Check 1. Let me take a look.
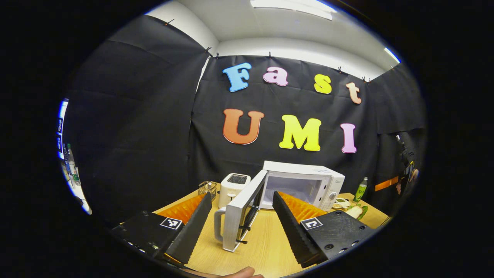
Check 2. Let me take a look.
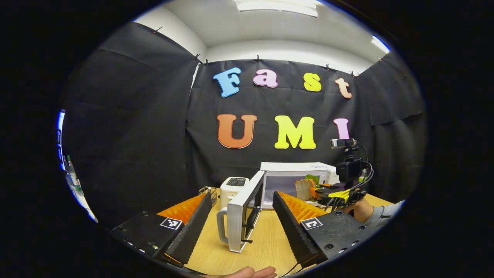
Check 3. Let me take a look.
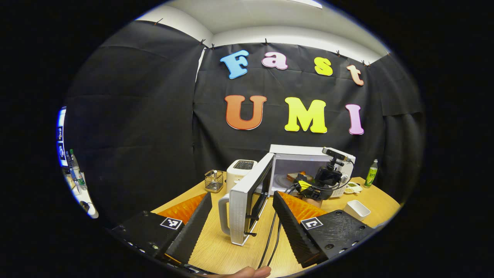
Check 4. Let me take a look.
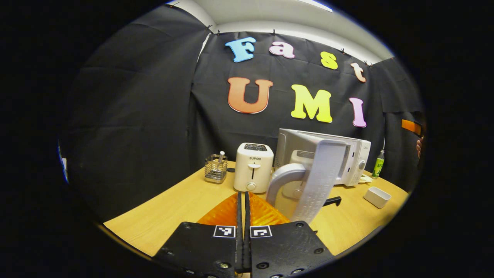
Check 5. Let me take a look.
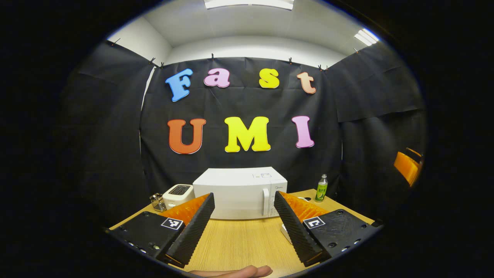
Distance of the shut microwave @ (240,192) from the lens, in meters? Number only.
0.457
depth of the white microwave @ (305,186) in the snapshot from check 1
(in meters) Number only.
0.586
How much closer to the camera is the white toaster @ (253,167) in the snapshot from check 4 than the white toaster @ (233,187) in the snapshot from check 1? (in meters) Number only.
0.107
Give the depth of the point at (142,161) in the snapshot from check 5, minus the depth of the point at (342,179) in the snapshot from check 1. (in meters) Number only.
0.303
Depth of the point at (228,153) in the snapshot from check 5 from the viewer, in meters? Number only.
0.885
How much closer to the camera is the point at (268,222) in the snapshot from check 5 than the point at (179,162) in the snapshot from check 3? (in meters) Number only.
0.336
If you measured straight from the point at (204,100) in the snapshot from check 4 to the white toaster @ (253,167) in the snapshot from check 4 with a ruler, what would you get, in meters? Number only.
0.630
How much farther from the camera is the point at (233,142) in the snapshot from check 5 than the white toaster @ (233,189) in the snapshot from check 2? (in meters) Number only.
0.435
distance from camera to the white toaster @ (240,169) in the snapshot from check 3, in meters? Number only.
0.483
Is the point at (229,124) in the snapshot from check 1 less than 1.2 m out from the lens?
Yes.
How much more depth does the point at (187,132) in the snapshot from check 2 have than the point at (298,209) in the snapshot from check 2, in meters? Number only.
0.791
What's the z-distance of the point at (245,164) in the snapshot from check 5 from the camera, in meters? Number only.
0.900
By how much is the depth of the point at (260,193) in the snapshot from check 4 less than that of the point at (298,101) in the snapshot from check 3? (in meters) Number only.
0.455
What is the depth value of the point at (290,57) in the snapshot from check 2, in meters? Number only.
0.953
